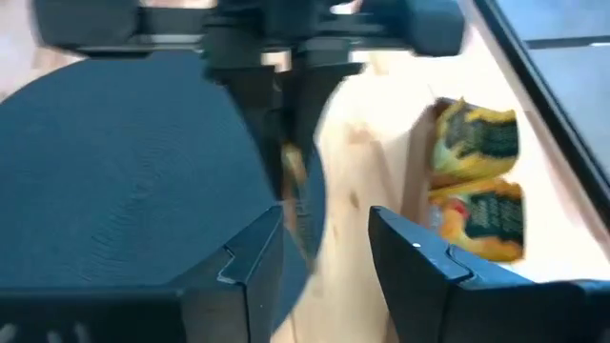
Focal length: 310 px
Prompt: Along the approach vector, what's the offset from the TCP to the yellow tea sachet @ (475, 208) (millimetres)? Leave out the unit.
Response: 149

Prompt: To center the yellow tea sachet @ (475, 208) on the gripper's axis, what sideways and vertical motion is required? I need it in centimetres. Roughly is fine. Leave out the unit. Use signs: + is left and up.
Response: [-14, -7]

